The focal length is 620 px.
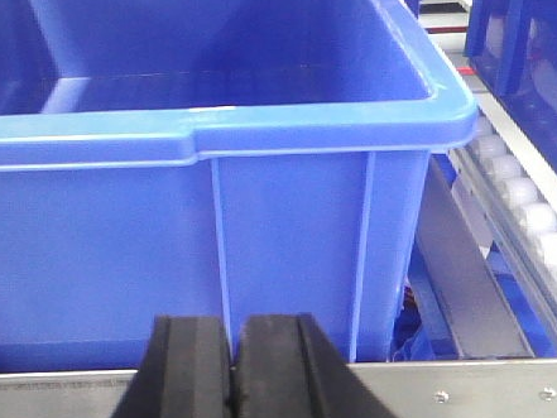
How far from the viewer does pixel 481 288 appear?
38.7 centimetres

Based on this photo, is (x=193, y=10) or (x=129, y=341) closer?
(x=129, y=341)

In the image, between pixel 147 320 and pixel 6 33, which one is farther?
pixel 6 33

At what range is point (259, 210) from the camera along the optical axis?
0.28m

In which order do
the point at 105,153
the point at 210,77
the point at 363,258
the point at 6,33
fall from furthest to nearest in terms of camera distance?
the point at 210,77, the point at 6,33, the point at 363,258, the point at 105,153

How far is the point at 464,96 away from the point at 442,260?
166mm

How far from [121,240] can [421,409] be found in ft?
0.63

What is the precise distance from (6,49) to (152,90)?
15.0 centimetres

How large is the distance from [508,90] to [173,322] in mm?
567

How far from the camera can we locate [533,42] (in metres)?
0.54

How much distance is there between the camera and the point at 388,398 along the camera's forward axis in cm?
35.5

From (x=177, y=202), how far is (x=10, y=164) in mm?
72

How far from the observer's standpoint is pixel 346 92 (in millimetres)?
482

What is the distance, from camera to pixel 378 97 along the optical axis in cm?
36.7

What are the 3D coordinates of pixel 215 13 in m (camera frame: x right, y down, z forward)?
(-0.067, -0.208, 0.656)

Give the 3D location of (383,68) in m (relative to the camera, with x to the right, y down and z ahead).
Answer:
(0.058, -0.078, 0.349)

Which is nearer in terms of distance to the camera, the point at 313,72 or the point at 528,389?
the point at 528,389

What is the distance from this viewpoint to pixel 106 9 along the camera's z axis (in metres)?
0.65

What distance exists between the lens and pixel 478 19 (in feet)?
2.16

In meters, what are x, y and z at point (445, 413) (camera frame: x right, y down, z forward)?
(0.092, 0.114, 0.362)

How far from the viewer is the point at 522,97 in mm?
583

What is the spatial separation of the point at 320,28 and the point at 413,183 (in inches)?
15.00

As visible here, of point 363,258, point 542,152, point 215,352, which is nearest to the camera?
point 215,352
